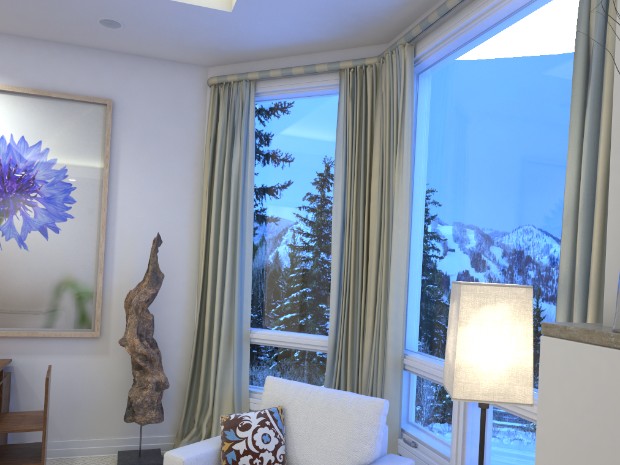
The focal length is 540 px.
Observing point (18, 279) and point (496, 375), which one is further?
point (18, 279)

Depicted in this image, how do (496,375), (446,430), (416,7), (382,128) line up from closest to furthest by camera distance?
(496,375) → (446,430) → (416,7) → (382,128)

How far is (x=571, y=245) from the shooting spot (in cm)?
160

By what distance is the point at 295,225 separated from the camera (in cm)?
334

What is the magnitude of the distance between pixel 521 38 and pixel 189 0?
62.8 inches

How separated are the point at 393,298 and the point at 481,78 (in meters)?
1.08

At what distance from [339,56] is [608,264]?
242 centimetres

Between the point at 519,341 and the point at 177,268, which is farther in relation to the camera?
the point at 177,268

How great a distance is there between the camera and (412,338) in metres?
2.75

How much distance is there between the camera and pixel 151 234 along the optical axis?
3445 millimetres

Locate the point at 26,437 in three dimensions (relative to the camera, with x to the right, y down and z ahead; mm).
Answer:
(-1687, 1215, 3158)

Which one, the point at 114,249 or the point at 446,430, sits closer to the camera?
the point at 446,430

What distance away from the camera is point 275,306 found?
335 centimetres

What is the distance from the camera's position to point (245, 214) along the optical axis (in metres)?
3.36

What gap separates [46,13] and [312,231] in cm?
185

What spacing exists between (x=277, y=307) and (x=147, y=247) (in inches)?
35.8

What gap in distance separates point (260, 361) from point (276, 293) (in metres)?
0.43

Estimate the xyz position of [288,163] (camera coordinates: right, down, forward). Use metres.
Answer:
(-0.14, -0.43, 3.39)

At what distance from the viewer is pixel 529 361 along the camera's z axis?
142cm

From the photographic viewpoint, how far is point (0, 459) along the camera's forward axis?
8.70 ft

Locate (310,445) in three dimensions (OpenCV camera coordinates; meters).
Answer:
(0.00, 0.88, 2.21)

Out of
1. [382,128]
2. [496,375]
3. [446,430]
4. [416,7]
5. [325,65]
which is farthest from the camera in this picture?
[325,65]

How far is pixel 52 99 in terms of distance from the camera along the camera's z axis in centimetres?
330
